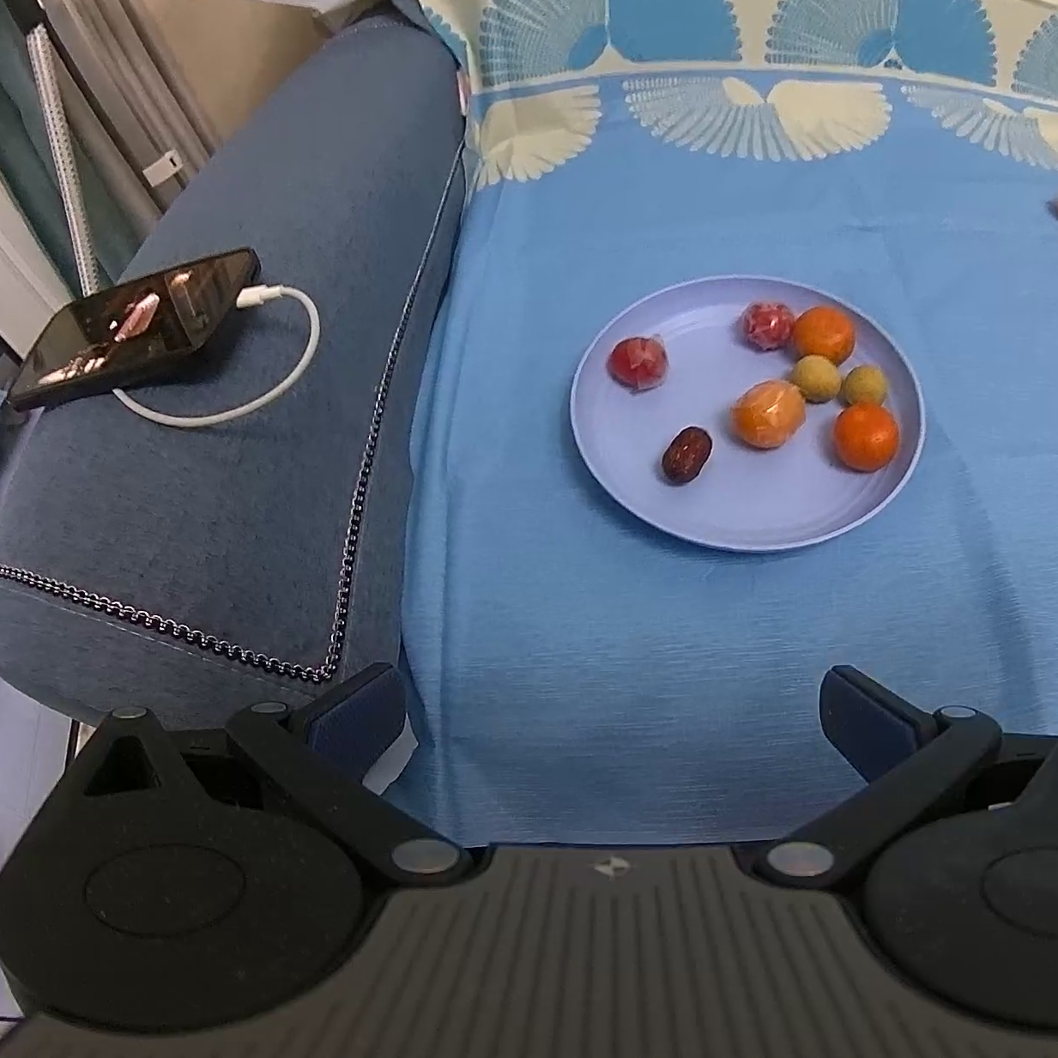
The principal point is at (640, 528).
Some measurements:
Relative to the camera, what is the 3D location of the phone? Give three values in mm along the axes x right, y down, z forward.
(-235, -86, 231)
